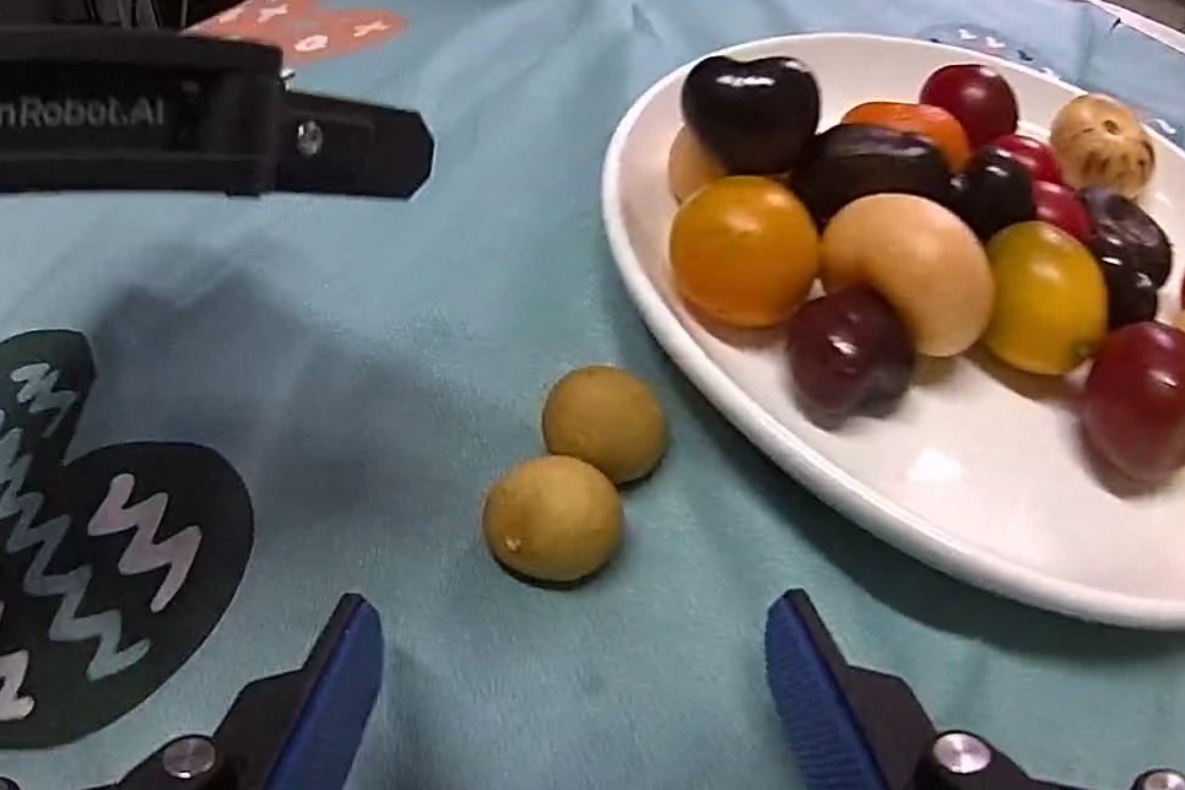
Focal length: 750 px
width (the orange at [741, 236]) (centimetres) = 3.6
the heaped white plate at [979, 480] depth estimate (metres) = 0.161
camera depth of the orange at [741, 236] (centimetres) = 16.9
